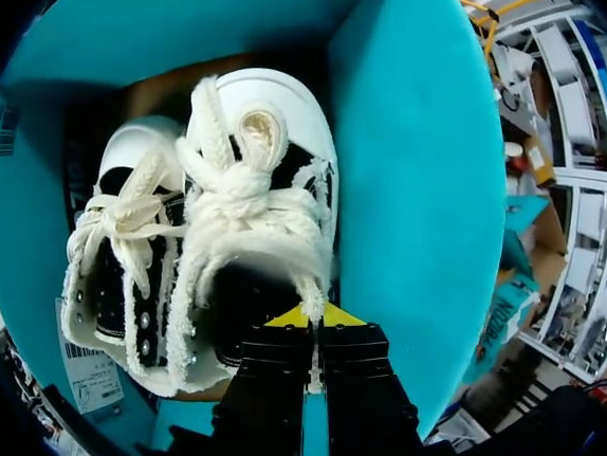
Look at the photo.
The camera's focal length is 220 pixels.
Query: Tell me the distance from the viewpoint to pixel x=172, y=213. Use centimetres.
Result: 13.6 centimetres
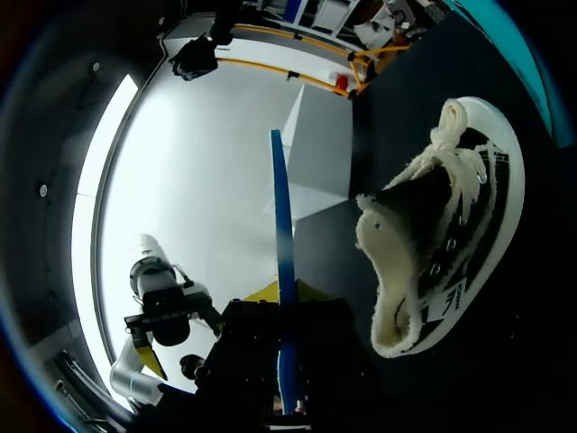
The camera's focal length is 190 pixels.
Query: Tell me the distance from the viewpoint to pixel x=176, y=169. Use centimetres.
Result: 146.2 centimetres
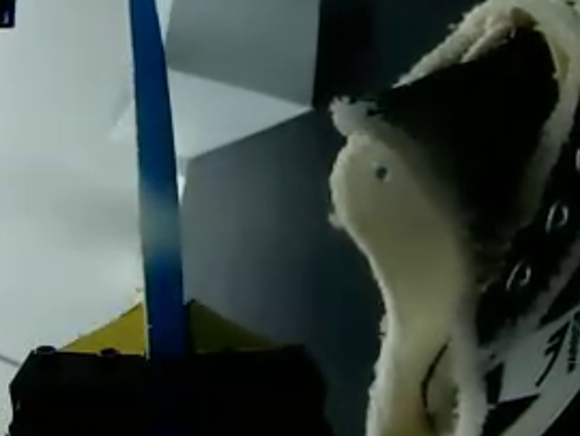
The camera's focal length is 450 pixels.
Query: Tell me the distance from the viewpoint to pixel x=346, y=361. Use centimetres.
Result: 29.8 centimetres
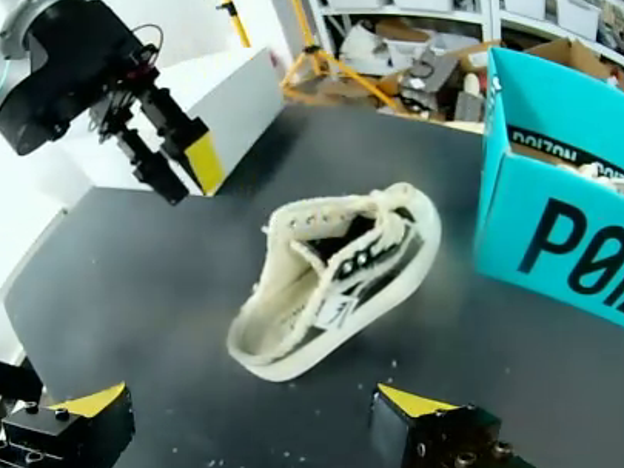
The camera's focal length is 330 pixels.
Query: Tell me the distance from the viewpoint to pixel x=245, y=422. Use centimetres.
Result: 26.5 centimetres
